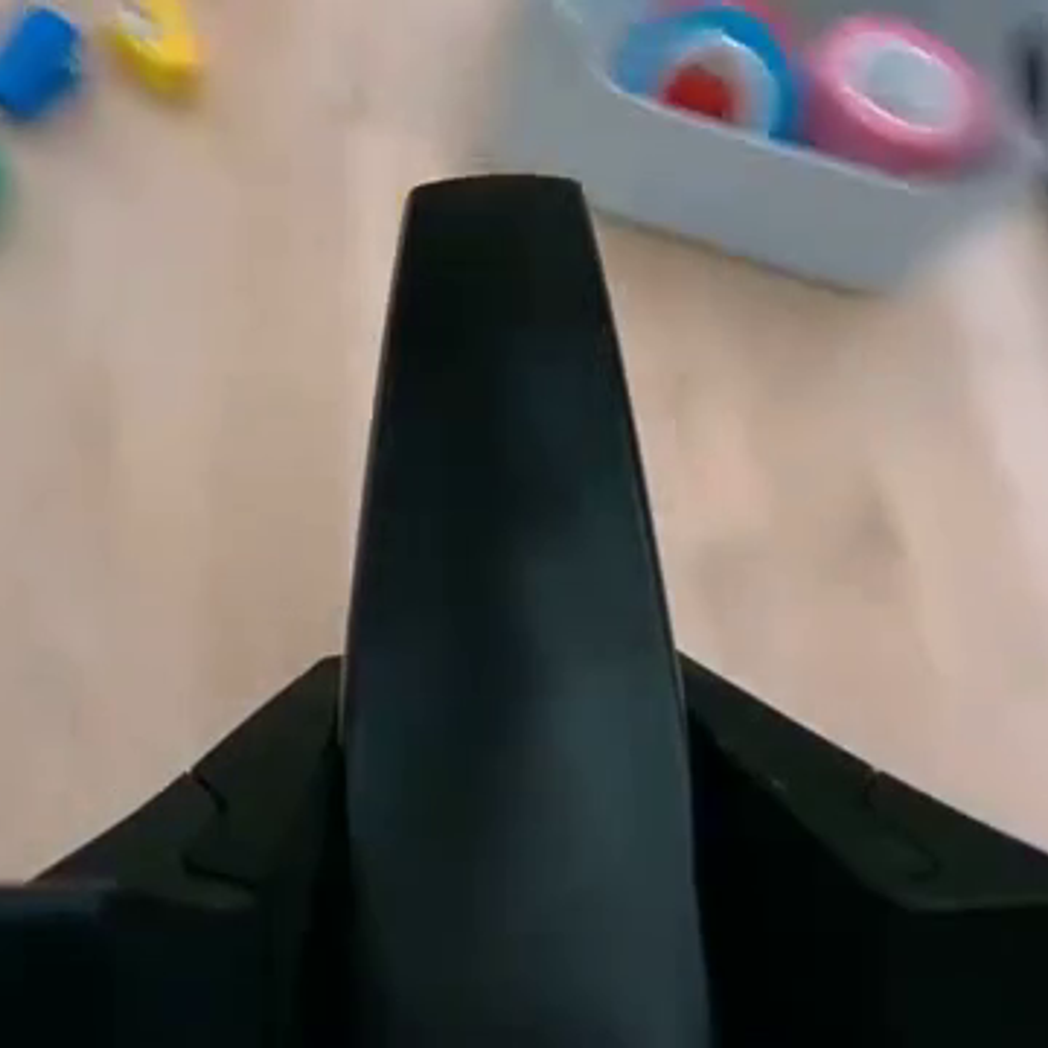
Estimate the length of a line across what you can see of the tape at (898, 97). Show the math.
Real size ≈ 6.7 cm
Opposite edges: (808, 70), (994, 127)
Size in the image = √((994 - 808)² + (127 - 70)²) = 195 px
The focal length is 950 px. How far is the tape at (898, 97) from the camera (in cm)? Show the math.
Distance = focal length · real size / size in the image = 950 · 6.7 / 195 = 32.6 cm
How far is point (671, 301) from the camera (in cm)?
34.5
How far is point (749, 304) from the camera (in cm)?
35.1
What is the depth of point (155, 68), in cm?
33.3
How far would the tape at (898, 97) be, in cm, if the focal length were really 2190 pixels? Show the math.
Distance = focal length · real size / size in the image = 2190 · 6.7 / 195 = 75.2 cm
